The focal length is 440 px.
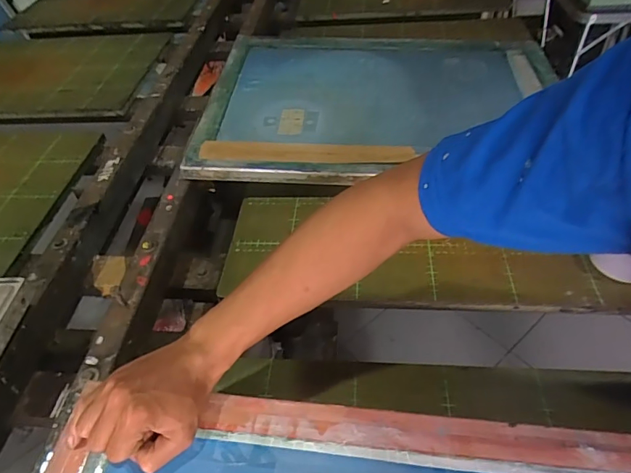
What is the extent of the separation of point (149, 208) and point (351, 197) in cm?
134.9

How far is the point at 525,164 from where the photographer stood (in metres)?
0.307

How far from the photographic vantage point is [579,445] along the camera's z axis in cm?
40.6

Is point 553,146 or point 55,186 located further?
point 55,186

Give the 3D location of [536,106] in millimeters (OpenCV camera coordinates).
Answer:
(154, -91, 305)

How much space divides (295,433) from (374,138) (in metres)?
0.501

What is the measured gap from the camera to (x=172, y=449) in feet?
1.286

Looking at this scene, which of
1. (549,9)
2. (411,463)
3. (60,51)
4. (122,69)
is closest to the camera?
(411,463)

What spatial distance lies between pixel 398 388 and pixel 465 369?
8.1 centimetres

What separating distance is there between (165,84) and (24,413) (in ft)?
2.211

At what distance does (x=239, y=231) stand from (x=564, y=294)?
0.468m

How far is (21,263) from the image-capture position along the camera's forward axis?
2.228ft

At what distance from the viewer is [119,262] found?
69.4cm

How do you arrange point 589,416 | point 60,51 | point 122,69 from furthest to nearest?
point 60,51 > point 122,69 > point 589,416

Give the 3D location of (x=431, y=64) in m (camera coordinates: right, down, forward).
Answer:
(0.231, -0.342, 0.870)

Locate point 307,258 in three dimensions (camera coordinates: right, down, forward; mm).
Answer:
(-7, 21, 422)

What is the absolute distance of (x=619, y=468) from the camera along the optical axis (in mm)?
393

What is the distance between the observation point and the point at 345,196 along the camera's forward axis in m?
0.418

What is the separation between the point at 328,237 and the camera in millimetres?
416

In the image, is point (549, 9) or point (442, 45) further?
point (549, 9)

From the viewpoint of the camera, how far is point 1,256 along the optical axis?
68.0 centimetres

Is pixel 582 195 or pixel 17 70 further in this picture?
pixel 17 70

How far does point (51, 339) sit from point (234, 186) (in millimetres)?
349
